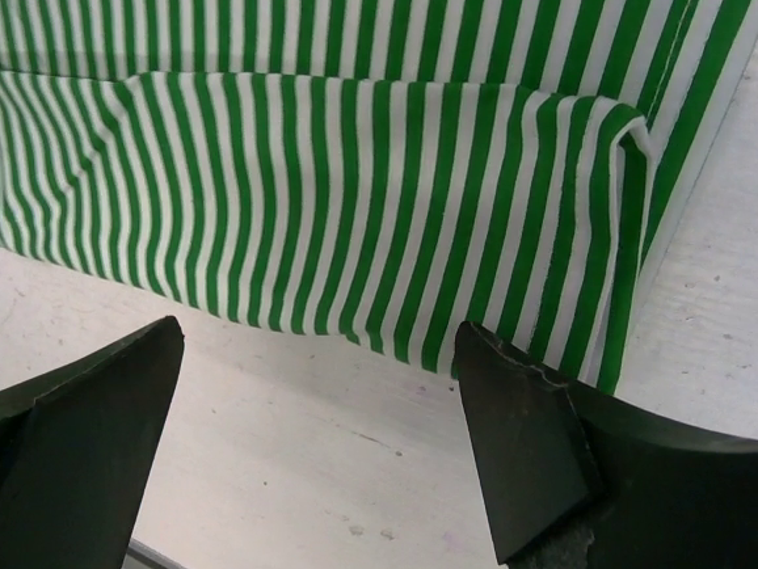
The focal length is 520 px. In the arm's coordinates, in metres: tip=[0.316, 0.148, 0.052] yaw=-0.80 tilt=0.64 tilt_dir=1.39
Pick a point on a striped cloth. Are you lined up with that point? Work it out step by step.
Striped cloth: at (378, 150)
Where the gripper would land if lowered straight down: (353, 297)
Error right in the image ≈ 0.007 m
Error up in the image ≈ 0.049 m
Image right, in the arm's axes = (cos(yaw), sin(yaw)) = (cos(-0.80), sin(-0.80)) = (0.697, -0.717)
Image up, in the arm's axes = (-sin(yaw), cos(yaw)) = (0.717, 0.697)
Move = error right × image right + error up × image up = 0.007 × (0.697, -0.717) + 0.049 × (0.717, 0.697) = (0.040, 0.029) m
Target = tip + move = (0.316, 0.148) + (0.040, 0.029) = (0.356, 0.177) m
Distance to move = √(0.040² + 0.029²) = 0.049 m
Lined up (within 0.02 m)? 0.049 ≥ 0.02, so no
